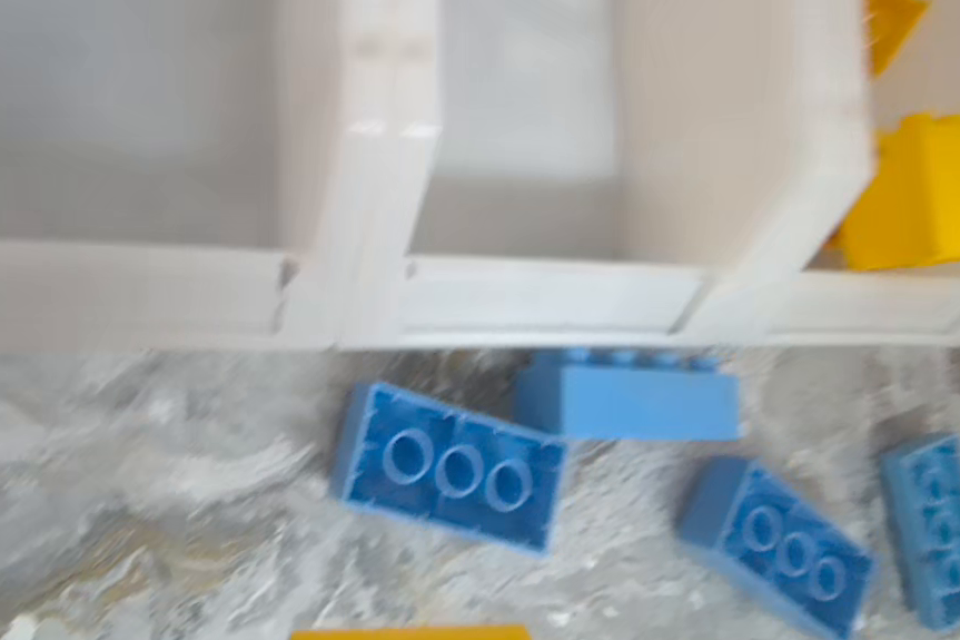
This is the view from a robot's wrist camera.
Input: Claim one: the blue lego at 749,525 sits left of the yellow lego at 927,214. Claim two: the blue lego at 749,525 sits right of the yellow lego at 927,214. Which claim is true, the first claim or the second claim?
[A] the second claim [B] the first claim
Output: B
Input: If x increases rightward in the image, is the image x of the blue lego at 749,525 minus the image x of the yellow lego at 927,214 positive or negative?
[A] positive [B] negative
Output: B
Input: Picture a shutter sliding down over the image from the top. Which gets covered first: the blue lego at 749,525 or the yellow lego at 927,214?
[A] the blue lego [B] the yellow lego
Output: B
